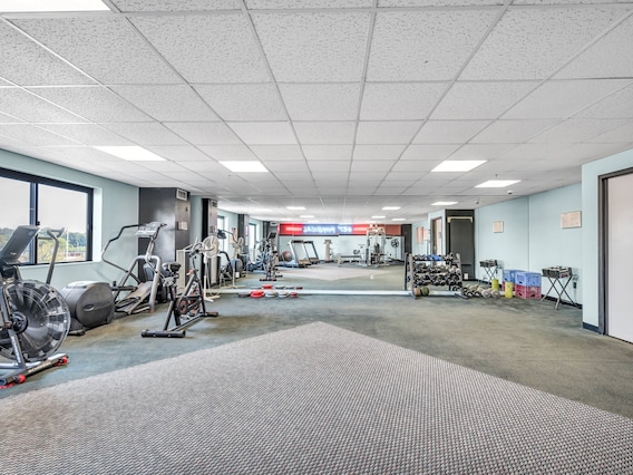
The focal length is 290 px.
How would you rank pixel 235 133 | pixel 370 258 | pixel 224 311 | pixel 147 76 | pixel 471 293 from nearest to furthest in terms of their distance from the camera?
pixel 147 76
pixel 235 133
pixel 224 311
pixel 471 293
pixel 370 258

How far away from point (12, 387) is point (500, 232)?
9662 mm

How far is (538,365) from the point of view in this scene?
284 centimetres

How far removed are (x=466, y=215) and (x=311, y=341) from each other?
8107 millimetres

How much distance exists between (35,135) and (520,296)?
884 cm

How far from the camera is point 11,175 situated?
4.26 m

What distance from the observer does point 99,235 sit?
5.63m

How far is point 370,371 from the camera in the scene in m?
2.73

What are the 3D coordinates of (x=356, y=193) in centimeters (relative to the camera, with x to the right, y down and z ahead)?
(102, -111, 730)

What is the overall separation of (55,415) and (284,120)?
117 inches

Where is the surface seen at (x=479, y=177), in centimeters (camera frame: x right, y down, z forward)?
(304, -110, 524)

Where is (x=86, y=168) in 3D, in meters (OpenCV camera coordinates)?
(-3.80, -1.14, 5.00)

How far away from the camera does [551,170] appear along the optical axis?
4.58 metres

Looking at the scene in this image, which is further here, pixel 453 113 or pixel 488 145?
pixel 488 145

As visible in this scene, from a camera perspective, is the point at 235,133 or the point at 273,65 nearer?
the point at 273,65

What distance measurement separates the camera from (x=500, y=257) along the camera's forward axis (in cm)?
801

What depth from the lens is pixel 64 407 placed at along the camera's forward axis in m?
2.23

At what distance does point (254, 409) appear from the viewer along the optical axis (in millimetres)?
2134

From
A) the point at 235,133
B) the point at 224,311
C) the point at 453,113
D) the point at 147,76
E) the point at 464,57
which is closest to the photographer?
the point at 464,57

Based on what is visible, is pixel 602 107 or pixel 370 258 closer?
pixel 602 107

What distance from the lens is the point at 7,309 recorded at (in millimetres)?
2708

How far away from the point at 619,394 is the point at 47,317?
200 inches

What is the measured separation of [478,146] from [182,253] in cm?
616
